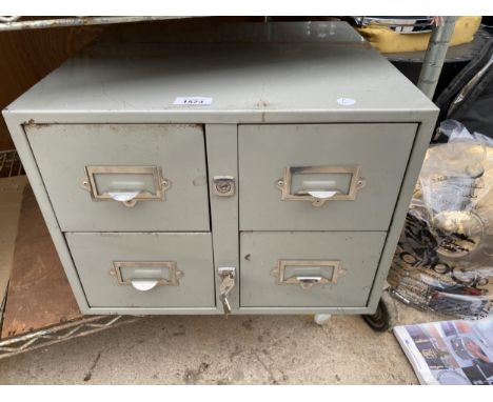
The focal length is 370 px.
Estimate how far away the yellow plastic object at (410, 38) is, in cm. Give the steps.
Edge pixels: (358, 30), (480, 23)
Actual size ≈ 37.2 cm
Size in pixels = √((480 − 358)² + (30 − 23)²) = 122 px
Depth = focal length × actual size ÷ size in pixels = 370 × 37.2 ÷ 122 = 112.8 cm
